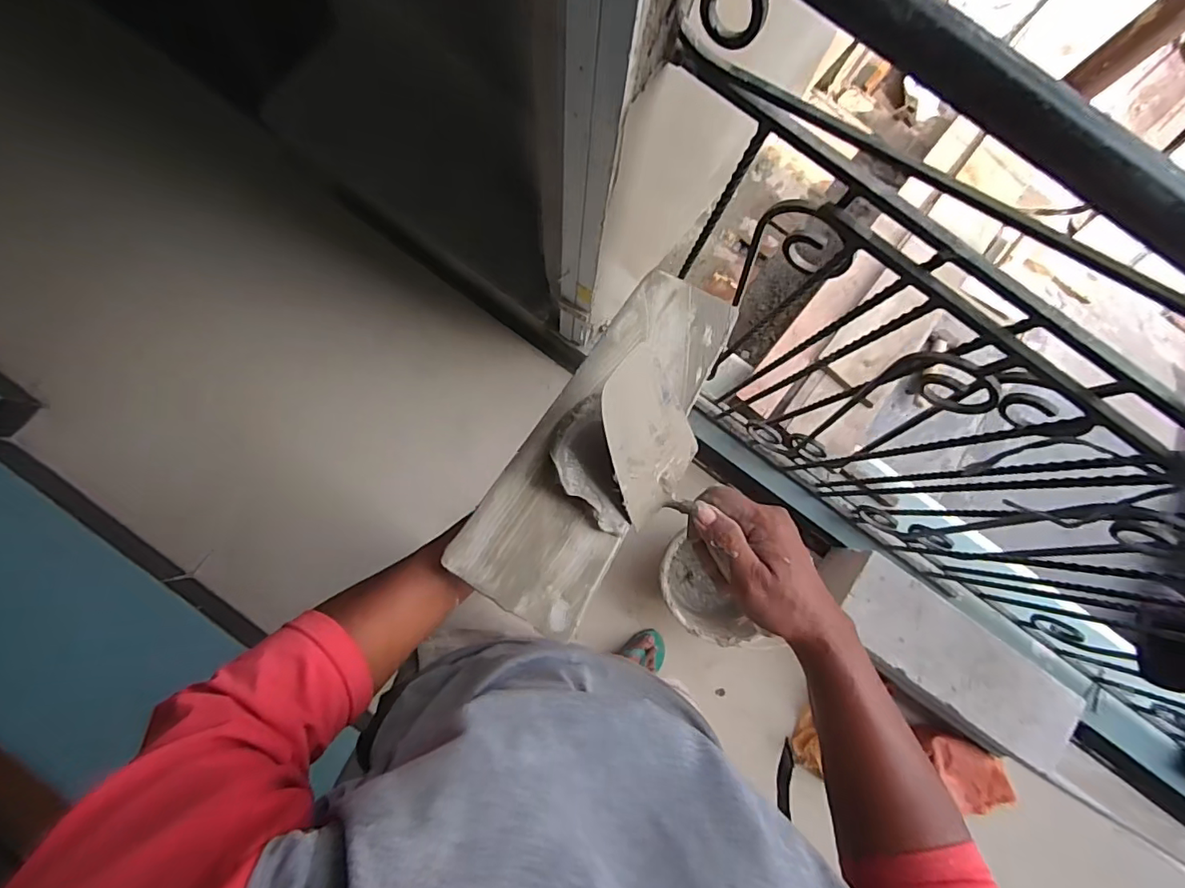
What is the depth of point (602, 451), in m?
0.410
